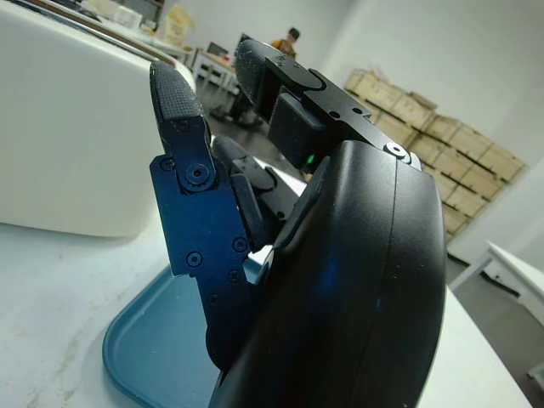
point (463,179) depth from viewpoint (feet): 9
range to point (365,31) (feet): 9
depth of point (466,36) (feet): 8
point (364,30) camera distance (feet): 9
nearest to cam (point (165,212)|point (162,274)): point (165,212)
